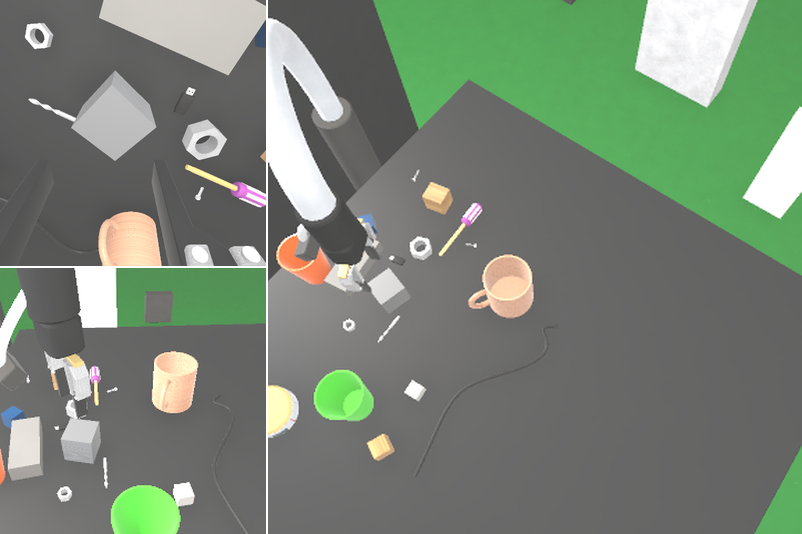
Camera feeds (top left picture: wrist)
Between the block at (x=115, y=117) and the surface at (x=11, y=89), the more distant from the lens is the surface at (x=11, y=89).
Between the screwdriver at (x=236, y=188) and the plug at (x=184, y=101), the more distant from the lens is the screwdriver.
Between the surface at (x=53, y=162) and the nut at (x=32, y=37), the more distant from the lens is the surface at (x=53, y=162).
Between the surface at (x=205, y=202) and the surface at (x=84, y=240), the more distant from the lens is the surface at (x=84, y=240).
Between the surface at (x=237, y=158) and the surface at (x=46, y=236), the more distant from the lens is the surface at (x=46, y=236).
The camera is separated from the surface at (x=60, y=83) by 19 centimetres.
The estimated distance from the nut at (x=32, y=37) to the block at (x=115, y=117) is 11 centimetres.
